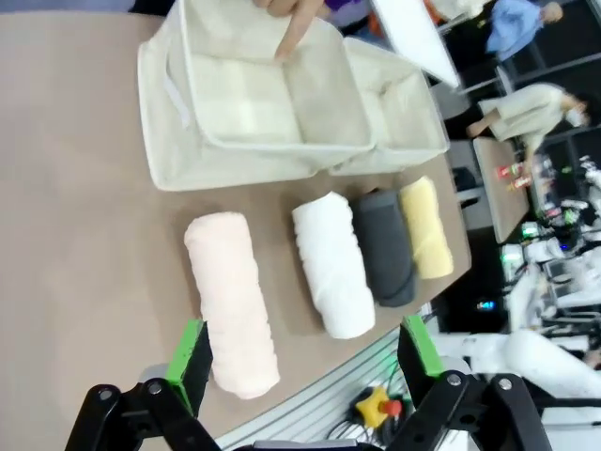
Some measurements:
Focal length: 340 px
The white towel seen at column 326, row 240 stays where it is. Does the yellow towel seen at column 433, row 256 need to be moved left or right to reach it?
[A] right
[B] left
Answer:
[B] left
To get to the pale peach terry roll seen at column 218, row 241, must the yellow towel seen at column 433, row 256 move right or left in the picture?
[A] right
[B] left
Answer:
[B] left
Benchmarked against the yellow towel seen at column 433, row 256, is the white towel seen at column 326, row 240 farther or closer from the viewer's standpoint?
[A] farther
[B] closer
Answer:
[B] closer
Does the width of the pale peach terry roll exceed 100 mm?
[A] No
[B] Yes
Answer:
[A] No
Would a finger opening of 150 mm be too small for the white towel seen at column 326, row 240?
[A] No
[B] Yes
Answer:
[A] No
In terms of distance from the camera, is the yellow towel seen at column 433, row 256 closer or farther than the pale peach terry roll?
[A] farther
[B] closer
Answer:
[A] farther
